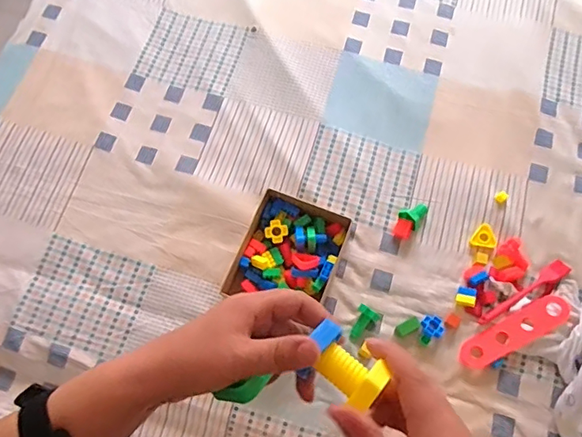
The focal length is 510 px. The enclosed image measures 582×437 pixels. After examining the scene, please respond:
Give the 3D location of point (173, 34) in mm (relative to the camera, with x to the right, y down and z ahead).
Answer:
(-257, -403, 1120)

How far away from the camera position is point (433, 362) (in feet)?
2.86

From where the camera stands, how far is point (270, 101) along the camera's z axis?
1056 millimetres

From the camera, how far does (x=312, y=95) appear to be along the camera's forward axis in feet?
3.46

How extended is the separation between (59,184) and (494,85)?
0.91m

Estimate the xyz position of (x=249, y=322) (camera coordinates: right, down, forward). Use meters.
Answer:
(-0.029, 0.072, 0.352)

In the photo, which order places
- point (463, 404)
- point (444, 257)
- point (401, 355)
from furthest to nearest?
1. point (444, 257)
2. point (463, 404)
3. point (401, 355)

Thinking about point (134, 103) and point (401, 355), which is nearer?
point (401, 355)

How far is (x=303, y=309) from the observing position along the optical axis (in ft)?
1.21

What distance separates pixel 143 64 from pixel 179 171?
0.880 ft

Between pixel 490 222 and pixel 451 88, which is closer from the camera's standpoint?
pixel 490 222

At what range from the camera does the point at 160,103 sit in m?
1.06

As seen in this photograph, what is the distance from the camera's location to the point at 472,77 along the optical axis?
42.07 inches

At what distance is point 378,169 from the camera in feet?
3.32

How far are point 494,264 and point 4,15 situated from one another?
1.84 m

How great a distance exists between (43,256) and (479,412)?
0.83 meters

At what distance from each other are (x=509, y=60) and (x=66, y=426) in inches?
42.39

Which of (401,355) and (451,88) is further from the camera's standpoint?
(451,88)

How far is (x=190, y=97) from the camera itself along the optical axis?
1.07 metres

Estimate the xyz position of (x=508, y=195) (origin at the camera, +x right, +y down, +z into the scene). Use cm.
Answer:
(41.6, -4.3, 97.3)

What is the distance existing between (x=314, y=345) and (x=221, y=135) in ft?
2.54

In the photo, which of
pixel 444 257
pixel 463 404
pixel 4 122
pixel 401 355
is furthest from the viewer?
pixel 4 122

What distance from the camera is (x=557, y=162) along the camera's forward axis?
100.1cm
